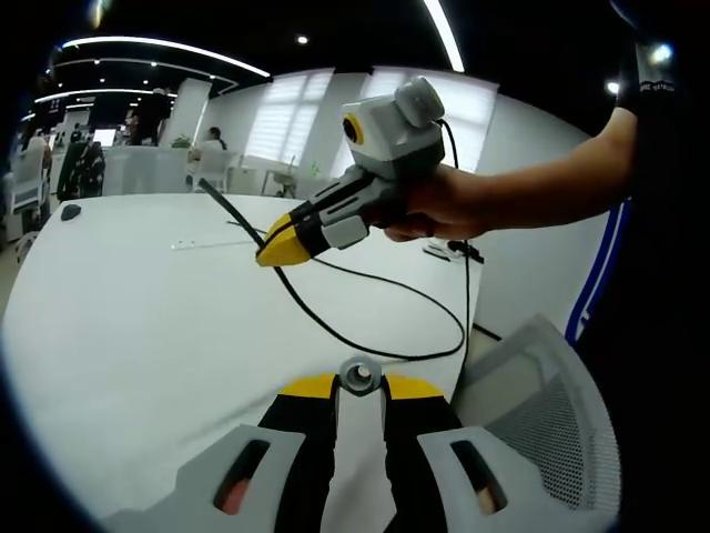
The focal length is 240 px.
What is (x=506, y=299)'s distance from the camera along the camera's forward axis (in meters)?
2.08

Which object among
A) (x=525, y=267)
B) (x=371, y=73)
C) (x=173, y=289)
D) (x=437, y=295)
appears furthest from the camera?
(x=371, y=73)

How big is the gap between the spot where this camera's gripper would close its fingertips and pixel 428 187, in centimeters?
15.0

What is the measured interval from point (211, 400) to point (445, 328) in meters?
0.47

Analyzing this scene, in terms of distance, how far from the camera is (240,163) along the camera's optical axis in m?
3.26

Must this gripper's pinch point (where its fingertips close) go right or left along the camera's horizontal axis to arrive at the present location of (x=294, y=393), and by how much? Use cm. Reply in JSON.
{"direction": "left", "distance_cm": 3.0}

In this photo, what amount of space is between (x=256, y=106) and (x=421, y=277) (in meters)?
5.34

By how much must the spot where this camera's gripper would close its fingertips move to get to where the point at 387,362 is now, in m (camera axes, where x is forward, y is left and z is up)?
(0.219, -0.040, -0.083)

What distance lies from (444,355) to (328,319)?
220mm

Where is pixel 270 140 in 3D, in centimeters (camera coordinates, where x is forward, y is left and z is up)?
(370.3, 165.8, 239.8)

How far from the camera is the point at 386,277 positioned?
0.67 m

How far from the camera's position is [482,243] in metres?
2.17

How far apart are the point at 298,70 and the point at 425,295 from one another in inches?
189.55

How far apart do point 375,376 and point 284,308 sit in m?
0.29

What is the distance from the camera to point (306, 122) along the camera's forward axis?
322.1 centimetres

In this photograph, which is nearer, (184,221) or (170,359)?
(170,359)

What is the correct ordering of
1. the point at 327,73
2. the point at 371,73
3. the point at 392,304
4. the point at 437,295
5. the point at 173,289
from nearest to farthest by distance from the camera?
1. the point at 173,289
2. the point at 392,304
3. the point at 437,295
4. the point at 371,73
5. the point at 327,73

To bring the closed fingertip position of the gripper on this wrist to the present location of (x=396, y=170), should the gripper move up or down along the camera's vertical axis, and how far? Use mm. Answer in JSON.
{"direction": "up", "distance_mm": 131}

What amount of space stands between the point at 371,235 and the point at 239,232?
0.67m

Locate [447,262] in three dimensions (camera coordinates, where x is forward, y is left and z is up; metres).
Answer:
(1.183, -0.470, 0.032)

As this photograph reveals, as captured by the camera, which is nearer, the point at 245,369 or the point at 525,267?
the point at 245,369

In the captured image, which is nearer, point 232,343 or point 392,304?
point 232,343

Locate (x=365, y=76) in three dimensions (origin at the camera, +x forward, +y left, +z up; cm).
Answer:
(258.3, -9.9, 281.5)

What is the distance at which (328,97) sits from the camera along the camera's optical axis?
9.670 feet

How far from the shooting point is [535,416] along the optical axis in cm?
17.2

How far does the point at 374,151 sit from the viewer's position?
0.16 m

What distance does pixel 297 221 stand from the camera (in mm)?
203
